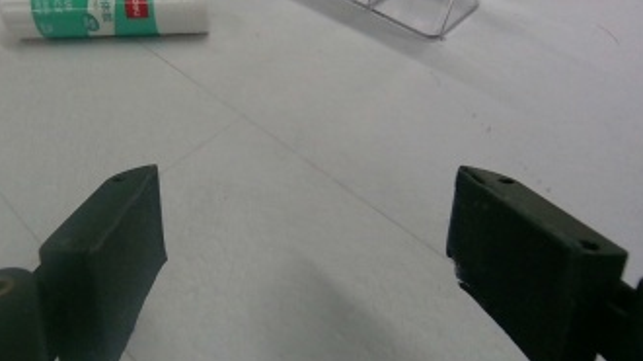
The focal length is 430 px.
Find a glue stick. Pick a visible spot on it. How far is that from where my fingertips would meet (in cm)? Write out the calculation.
Where the fingertips would meet: pixel (301, 194), depth ≈ 11.2 cm
Glue stick: pixel (127, 8), depth ≈ 20.0 cm
Ahead = object depth − fingertip depth = 20.0 − 11.2 = 8.8 cm
Right of the fingertips ≈ -7.6 cm
Down from the fingertips ≈ -8.3 cm
Total distance = √(ahead² + right² + down²) = √(8.8² + (-7.6)² + (-8.3)²) = 14.3 cm
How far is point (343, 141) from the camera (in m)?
0.180
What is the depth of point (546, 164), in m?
0.176
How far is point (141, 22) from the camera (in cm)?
20.5
